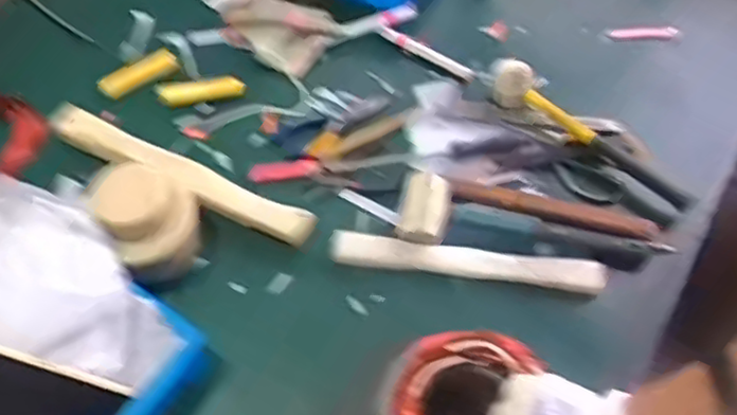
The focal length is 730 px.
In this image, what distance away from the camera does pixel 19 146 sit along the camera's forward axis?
926mm

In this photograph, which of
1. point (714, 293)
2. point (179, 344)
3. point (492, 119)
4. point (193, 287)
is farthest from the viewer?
point (714, 293)

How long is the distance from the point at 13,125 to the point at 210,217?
0.982ft

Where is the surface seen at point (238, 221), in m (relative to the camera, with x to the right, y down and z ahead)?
(-0.151, 0.017, 0.852)

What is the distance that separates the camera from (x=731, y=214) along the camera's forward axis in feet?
4.616

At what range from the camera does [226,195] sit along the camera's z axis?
2.796 feet

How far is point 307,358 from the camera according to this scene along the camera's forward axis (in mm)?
816

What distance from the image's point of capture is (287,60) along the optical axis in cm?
98.8

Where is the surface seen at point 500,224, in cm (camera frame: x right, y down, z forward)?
(15.5, 2.1, 86.1)

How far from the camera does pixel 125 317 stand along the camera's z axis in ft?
2.307

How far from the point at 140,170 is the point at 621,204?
576 millimetres

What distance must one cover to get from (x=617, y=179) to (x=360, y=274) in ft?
1.168

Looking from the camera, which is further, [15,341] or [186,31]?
[186,31]

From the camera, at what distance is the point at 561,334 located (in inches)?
32.79

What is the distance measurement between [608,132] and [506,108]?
0.134 metres

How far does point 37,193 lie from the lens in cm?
72.8

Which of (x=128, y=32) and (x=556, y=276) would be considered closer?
(x=556, y=276)

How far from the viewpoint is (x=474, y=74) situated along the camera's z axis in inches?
39.77

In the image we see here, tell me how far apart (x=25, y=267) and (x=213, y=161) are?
11.67 inches

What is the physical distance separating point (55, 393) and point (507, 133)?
604 millimetres

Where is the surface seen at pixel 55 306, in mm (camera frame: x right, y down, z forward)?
(-288, 91, 673)

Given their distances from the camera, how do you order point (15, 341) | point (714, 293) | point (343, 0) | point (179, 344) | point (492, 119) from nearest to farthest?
point (15, 341)
point (179, 344)
point (492, 119)
point (343, 0)
point (714, 293)

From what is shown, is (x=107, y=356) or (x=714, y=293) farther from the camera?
(x=714, y=293)
